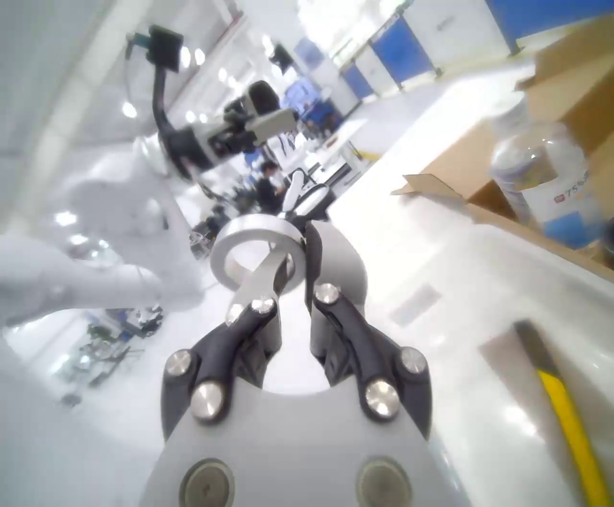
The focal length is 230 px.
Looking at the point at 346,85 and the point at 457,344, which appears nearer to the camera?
the point at 457,344

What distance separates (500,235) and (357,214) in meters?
0.398

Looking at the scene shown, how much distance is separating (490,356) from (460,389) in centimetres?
4.6

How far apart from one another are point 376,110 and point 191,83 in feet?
12.182

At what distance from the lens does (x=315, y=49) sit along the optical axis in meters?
4.214

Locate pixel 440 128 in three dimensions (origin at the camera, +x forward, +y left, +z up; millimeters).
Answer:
(606, -389, 318)

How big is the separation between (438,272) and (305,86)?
17.000 ft

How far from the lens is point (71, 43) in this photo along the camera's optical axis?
2.742 meters

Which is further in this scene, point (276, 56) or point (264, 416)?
point (276, 56)

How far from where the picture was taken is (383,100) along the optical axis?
15.633 feet

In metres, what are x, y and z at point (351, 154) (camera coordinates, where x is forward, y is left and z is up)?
(2.751, -0.644, 1.094)

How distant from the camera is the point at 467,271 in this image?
0.301 m

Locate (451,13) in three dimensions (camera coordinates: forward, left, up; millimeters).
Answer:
(2432, -1831, 2745)

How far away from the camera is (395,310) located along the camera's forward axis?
35.5cm

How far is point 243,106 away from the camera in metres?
0.304

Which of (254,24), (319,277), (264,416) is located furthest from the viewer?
(254,24)

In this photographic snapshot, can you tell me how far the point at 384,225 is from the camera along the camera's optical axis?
20.67 inches

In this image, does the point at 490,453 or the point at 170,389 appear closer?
the point at 170,389

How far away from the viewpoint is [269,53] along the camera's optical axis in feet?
13.837

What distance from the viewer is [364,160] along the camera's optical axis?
327.4cm

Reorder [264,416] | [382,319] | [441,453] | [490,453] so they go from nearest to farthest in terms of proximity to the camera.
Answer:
1. [264,416]
2. [490,453]
3. [441,453]
4. [382,319]

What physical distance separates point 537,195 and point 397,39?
16.058 ft

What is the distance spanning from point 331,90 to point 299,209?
329.1 centimetres
